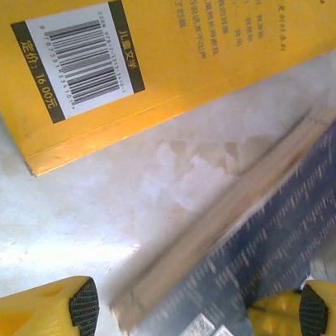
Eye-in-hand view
Prompt: In this picture, how far from the camera is the blurred book at x=267, y=240?
Response: 22.1 centimeters

Prompt: Is the barcode at x=77, y=58 more than 3 centimeters wide, edge to edge? True or false?
Response: false

Prompt: What's the depth to the barcode at x=77, y=58?
Response: 11.5 centimeters

